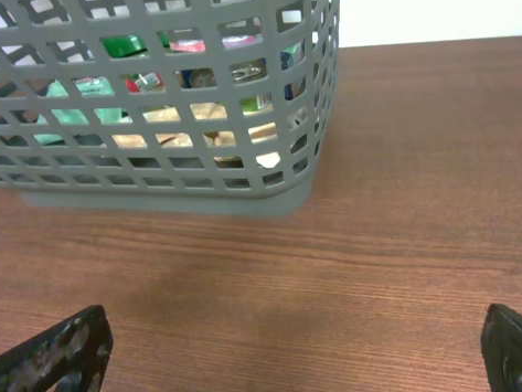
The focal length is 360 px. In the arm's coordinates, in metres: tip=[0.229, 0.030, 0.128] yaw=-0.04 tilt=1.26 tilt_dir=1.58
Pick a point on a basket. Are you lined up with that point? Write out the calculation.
Basket: pixel (141, 101)
Spot straight below the gripper: below the picture
Gap right in the picture ≈ -0.105 m
Gap up in the picture ≈ 0.161 m
Picture right, in the arm's axes = (cos(yaw), sin(yaw)) = (cos(-0.04), sin(-0.04)) = (0.999, -0.040)
Picture up, in the arm's axes = (-sin(yaw), cos(yaw)) = (0.040, 0.999)
Move = gap right × picture right + gap up × picture up = -0.105 × (0.999, -0.040) + 0.161 × (0.040, 0.999) = (-0.098, 0.165) m
New position = tip + move = (0.229, 0.030) + (-0.098, 0.165) = (0.131, 0.195) m
Distance to move = √((-0.098)² + 0.165²) = 0.192 m
Lined up (within 0.02 m)? 0.192 ≥ 0.02, so no
